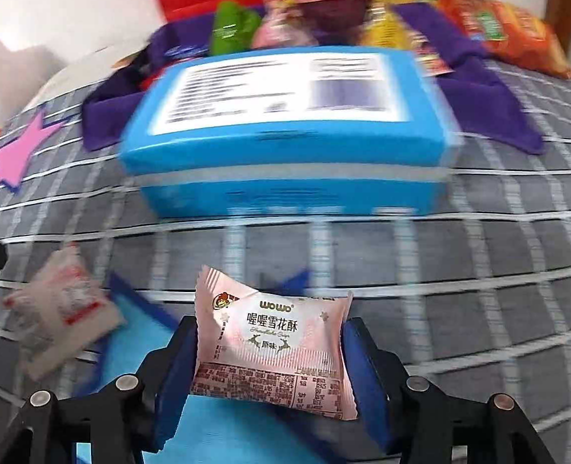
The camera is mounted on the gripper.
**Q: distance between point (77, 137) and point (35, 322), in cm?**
20.5 centimetres

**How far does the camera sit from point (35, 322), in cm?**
11.8 centimetres

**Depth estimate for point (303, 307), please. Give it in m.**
0.115 metres

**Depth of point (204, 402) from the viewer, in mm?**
110 millimetres

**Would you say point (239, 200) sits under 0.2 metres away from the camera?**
Yep

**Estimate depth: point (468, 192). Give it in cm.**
15.9 centimetres

